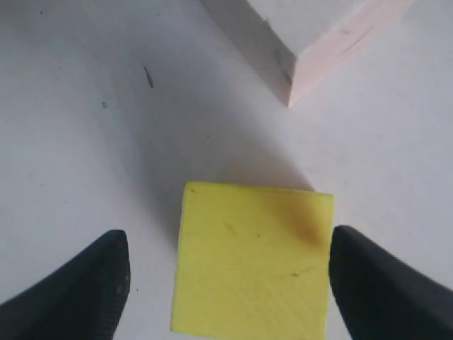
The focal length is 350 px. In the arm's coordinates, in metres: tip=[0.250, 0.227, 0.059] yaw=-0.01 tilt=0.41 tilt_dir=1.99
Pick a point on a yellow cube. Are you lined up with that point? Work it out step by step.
Yellow cube: pixel (252, 275)
Spot straight below the gripper: (235, 243)
Gap right in the image ≈ 0.007 m
Gap up in the image ≈ -0.011 m
Image right, in the arm's axes = (cos(yaw), sin(yaw)) = (cos(-0.01), sin(-0.01)) = (1.000, -0.010)
Image up, in the arm's axes = (-sin(yaw), cos(yaw)) = (0.010, 1.000)
Move = gap right × image right + gap up × image up = 0.007 × (1.000, -0.010) + (-0.011) × (0.010, 1.000) = (0.007, -0.011) m
Target = tip + move = (0.250, 0.227) + (0.007, -0.011) = (0.257, 0.216) m
Distance to move = √(0.007² + (-0.011)²) = 0.013 m
Lined up (within 0.02 m)? 0.013 < 0.02, so yes
